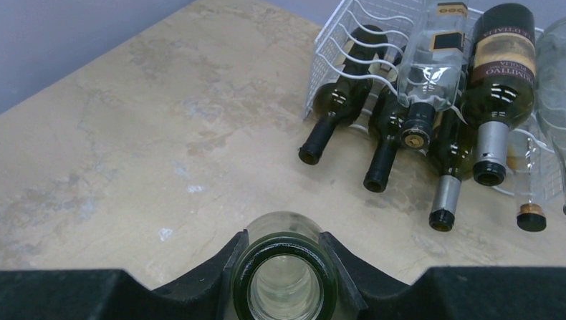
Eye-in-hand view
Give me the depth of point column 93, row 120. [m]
Around 0.481 m
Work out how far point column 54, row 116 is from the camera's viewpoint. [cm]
Around 48.1 cm
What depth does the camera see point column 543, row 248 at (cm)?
Around 40.8 cm
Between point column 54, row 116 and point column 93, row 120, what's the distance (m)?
Around 0.060 m
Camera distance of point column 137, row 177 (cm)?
Around 43.1 cm
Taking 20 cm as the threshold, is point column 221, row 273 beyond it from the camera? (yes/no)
No
